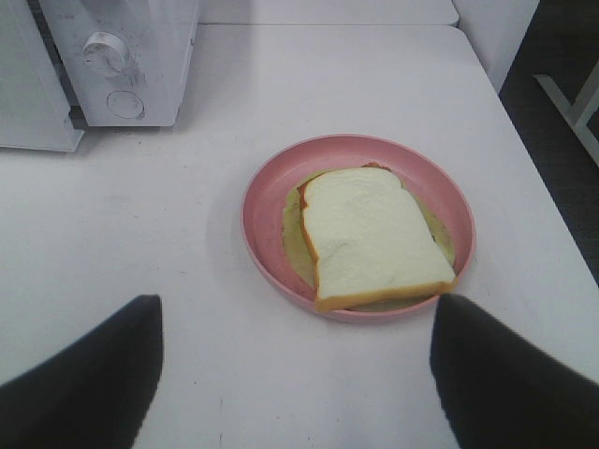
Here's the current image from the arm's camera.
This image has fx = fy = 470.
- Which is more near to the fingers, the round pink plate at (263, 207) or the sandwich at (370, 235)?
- The sandwich.
